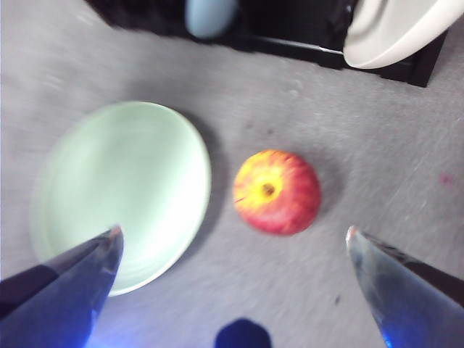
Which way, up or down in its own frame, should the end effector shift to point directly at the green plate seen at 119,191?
down
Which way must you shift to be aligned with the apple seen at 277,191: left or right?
right
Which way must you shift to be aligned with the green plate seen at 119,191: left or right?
left
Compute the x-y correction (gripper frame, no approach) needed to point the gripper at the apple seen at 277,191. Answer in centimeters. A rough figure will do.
right: 3, down: 3
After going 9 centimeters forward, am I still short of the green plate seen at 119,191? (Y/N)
Y
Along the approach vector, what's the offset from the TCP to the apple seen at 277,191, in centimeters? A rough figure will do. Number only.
11
